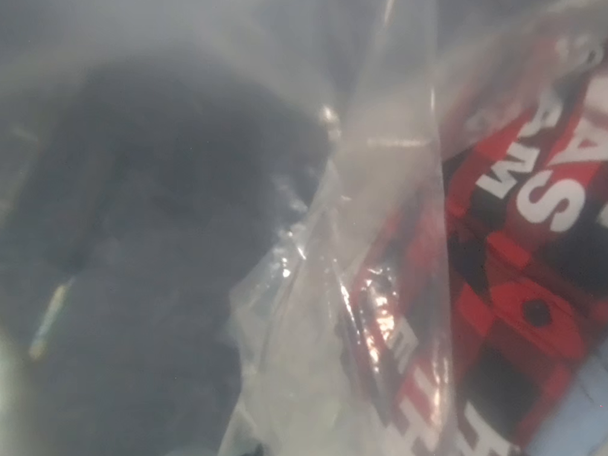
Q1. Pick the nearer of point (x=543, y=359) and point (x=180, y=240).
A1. Point (x=543, y=359).

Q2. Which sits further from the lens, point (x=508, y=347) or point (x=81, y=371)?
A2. Point (x=81, y=371).

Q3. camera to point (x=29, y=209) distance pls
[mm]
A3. ~605 mm.

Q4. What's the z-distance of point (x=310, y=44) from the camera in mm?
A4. ~660 mm.

